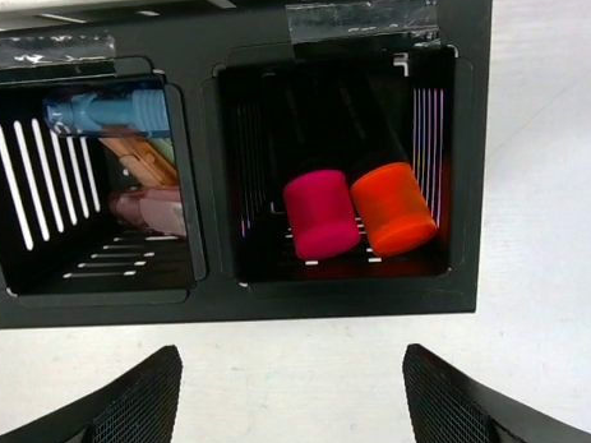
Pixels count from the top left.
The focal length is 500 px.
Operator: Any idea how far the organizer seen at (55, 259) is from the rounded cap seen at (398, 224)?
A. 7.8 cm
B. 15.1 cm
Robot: B
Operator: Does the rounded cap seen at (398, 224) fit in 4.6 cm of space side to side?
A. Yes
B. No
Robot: A
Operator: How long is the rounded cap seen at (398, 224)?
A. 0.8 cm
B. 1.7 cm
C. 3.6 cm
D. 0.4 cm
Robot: C
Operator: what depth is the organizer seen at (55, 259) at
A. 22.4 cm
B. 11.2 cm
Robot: A
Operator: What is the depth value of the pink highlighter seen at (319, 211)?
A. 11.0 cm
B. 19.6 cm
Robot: B
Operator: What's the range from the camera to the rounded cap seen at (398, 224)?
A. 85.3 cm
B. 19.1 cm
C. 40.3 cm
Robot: B
